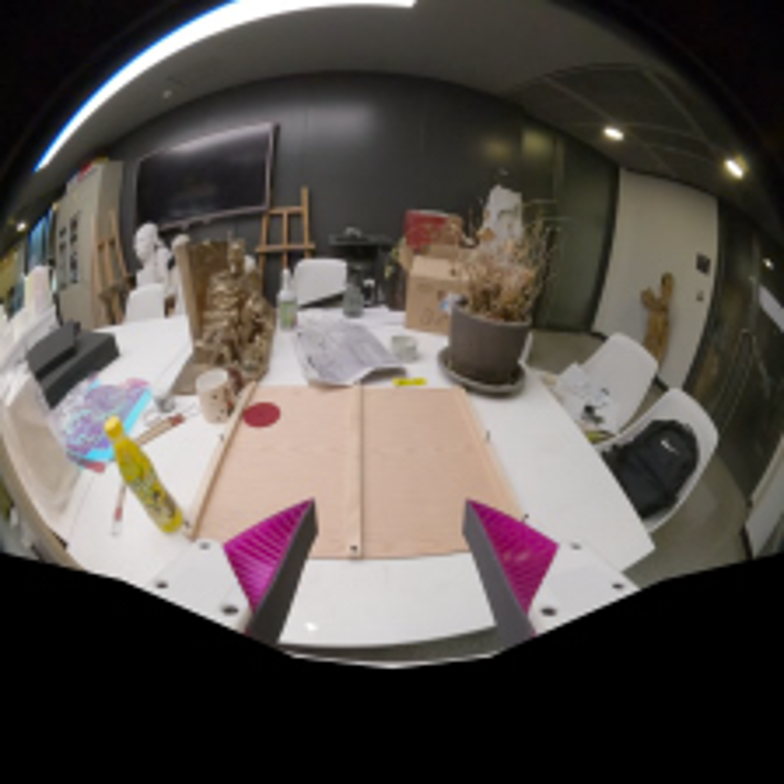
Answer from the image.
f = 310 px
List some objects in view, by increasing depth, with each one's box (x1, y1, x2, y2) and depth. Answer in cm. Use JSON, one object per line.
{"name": "wooden drawing board", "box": [192, 385, 522, 560], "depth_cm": 55.5}
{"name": "beige mug", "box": [196, 368, 234, 424], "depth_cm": 58.8}
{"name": "red round disc", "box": [242, 402, 280, 427], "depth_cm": 66.2}
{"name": "potted dried plant", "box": [448, 214, 556, 385], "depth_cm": 72.2}
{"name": "cardboard box", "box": [406, 256, 466, 336], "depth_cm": 104.9}
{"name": "clear glass bottle", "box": [343, 266, 364, 318], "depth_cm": 115.5}
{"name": "white chair", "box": [581, 332, 658, 427], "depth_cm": 124.0}
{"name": "white chair", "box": [126, 284, 164, 322], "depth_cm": 153.2}
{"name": "white chair", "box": [294, 259, 346, 304], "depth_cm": 190.3}
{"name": "wooden easel", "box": [256, 189, 315, 273], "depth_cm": 229.9}

